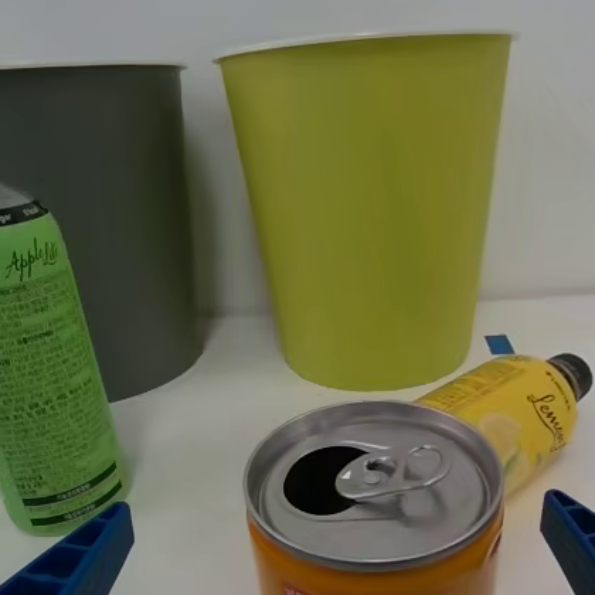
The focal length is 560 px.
The light green bin located at column 373, row 203 is roughly 17 cm across.
Relative to the camera, the gray bin located at column 99, row 224 sits at a depth of 36 cm.
The distance of the yellow bottle located at column 505, row 415 from the green bottle located at column 48, row 380 is about 22 cm.
The yellow bottle located at column 505, row 415 sits 27 cm from the camera.
